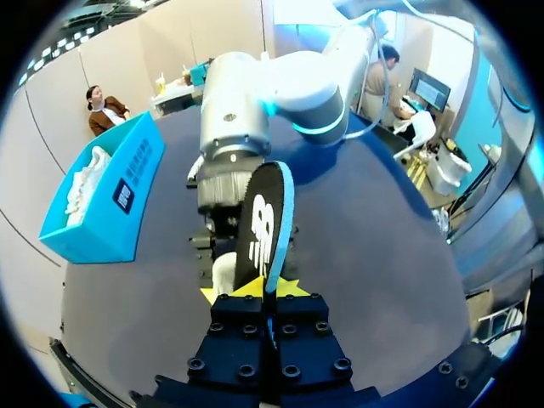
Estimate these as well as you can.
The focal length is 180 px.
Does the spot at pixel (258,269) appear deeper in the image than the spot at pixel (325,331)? Yes
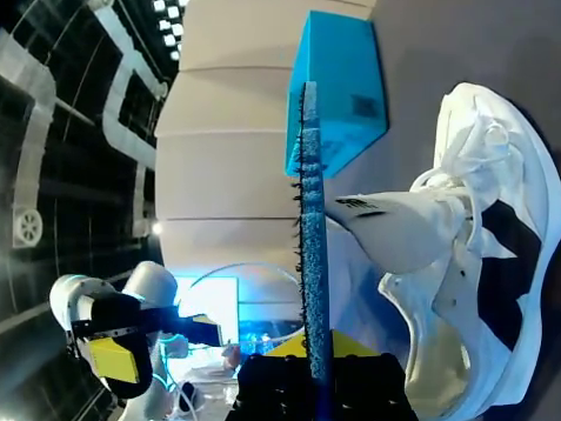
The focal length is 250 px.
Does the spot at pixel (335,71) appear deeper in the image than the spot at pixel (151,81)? No
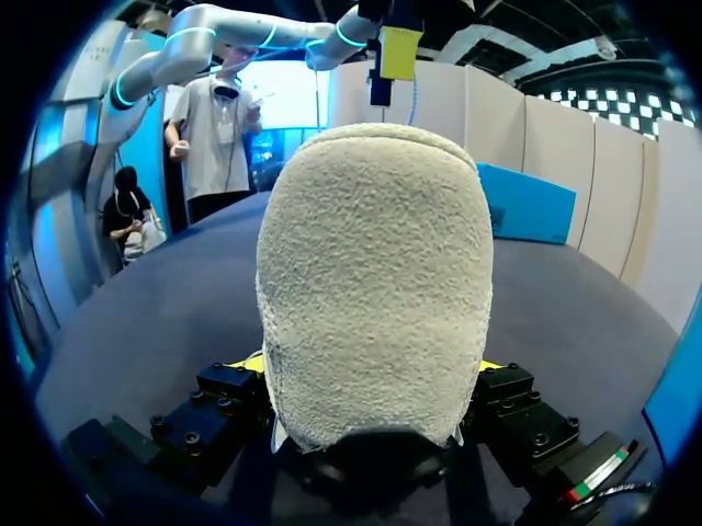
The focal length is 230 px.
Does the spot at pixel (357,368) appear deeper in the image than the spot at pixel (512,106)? No
